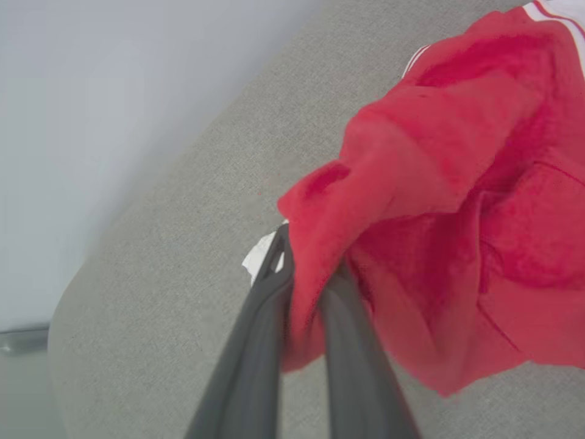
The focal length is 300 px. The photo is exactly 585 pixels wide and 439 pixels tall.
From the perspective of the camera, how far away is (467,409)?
0.19 m

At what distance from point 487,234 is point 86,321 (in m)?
0.44

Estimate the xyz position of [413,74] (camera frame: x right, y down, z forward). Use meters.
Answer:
(0.102, -0.122, 0.238)

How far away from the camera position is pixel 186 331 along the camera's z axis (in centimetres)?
30.0

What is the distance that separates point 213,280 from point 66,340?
0.798ft

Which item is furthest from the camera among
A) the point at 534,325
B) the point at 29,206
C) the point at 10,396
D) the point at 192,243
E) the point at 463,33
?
the point at 10,396

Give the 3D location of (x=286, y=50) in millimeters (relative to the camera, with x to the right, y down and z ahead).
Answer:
(-7, -202, 351)

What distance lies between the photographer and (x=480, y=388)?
19.1cm

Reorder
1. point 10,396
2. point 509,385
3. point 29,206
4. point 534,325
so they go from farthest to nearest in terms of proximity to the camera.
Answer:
point 10,396
point 29,206
point 509,385
point 534,325

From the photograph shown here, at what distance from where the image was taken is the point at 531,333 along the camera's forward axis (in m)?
0.16

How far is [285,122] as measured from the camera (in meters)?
0.31

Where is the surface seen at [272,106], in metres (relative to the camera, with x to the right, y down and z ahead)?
(-0.021, -0.127, 0.333)

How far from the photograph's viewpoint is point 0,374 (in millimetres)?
585

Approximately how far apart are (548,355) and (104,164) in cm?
58.7

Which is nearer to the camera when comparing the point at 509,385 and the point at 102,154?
the point at 509,385

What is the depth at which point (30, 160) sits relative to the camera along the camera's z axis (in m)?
0.43

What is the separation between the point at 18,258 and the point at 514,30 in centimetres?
75.1

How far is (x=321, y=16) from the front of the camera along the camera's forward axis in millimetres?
339

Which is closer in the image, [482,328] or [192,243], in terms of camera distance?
[482,328]

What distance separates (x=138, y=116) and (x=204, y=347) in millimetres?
365

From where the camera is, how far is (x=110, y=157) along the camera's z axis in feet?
1.61

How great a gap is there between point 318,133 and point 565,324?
0.780ft

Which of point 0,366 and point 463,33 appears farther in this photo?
point 0,366
